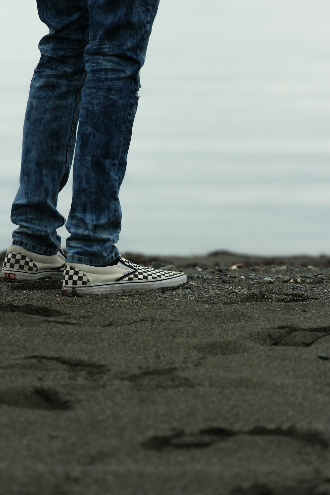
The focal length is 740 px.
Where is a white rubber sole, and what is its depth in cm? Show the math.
Location: (123, 286)
Edges: (62, 291), (186, 280)
Size in the image = sqrt((186 - 62)**2 + (291 - 280)**2) = 124 px
Actual size ~ 28.0 cm
Depth = focal length * actual size / size in the image = 740 * 28.0 / 124 = 167.1 cm
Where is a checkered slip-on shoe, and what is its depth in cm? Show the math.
Location: (116, 278)
Edges: (63, 279), (186, 278)
Size in the image = sqrt((186 - 63)**2 + (279 - 278)**2) = 123 px
Actual size ~ 27.5 cm
Depth = focal length * actual size / size in the image = 740 * 27.5 / 123 = 165.4 cm
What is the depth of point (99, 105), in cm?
157.4
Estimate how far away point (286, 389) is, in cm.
114.2
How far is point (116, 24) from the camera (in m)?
1.547
